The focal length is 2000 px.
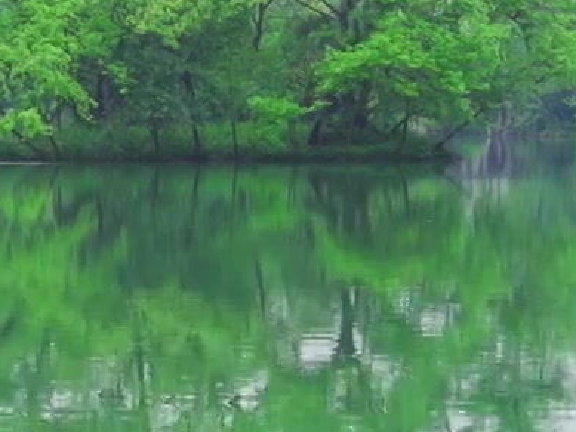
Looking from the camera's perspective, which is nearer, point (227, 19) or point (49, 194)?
point (49, 194)

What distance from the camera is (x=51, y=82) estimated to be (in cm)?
5028

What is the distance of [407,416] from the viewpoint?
12520 mm

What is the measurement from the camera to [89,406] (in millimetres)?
12637

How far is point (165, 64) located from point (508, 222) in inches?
920

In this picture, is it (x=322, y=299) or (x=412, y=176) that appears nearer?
(x=322, y=299)

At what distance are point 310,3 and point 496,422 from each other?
4426 centimetres

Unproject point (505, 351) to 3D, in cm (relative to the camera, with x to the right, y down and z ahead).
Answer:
(164, 103, 1559)

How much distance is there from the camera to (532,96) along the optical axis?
212 feet

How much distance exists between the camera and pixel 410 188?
41.8 m

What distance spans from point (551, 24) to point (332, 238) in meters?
30.7

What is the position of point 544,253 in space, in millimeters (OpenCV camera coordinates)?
(3108, 454, 25130)

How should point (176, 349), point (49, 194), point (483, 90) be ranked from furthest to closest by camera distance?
1. point (483, 90)
2. point (49, 194)
3. point (176, 349)

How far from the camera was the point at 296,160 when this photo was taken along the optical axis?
53.9 m

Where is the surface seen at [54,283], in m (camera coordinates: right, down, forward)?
(-2.36, 0.69, 20.23)

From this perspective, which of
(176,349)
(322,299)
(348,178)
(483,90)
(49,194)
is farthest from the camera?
(483,90)

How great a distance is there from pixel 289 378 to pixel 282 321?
3.13m

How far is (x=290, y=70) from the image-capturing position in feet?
179

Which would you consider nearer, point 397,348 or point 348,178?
point 397,348

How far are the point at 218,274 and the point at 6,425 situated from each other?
923 cm

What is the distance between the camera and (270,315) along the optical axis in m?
17.4

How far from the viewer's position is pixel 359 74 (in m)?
52.4

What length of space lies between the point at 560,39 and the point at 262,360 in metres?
42.2
